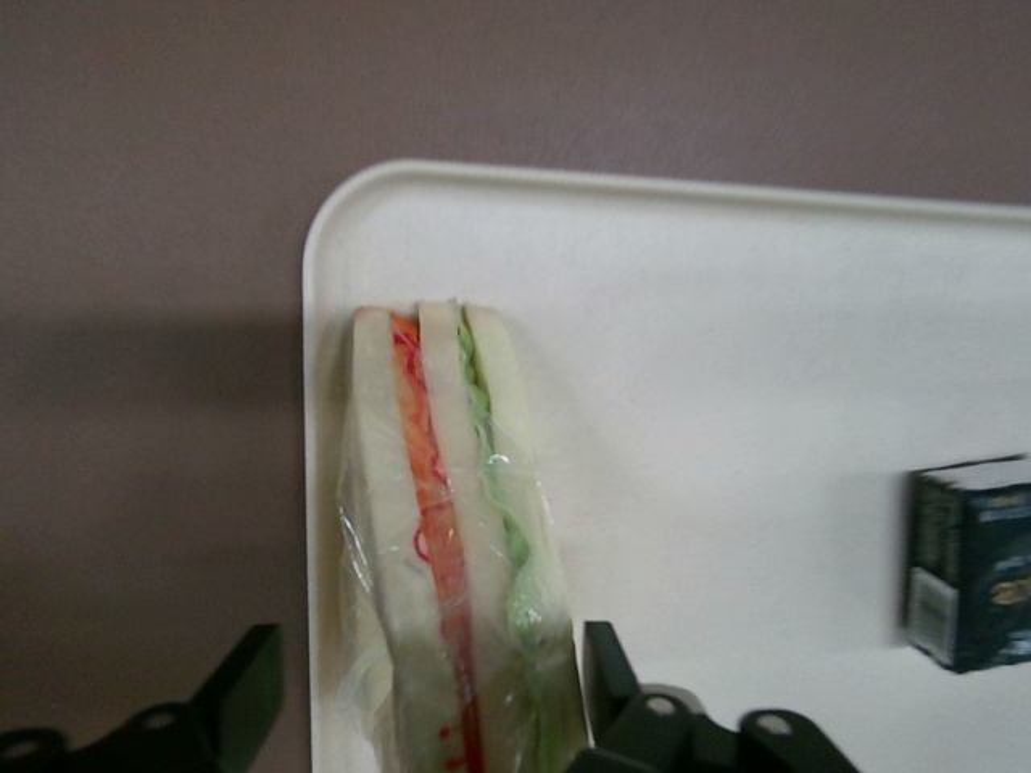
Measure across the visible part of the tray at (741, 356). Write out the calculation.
Physical span ≈ 18.8 cm
Edges: (666, 181), (666, 682)
Apparent span = 682 − 181 = 501 px
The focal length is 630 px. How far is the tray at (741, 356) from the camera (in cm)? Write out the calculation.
Distance from the camera = focal length × physical span ÷ apparent span = 630 × 18.8 ÷ 501 = 23.6 cm
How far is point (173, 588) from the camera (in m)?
0.218
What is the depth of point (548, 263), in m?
0.209
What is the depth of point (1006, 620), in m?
0.225
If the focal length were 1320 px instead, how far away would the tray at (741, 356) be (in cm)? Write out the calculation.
Distance from the camera = focal length × physical span ÷ apparent span = 1320 × 18.8 ÷ 501 = 49.5 cm
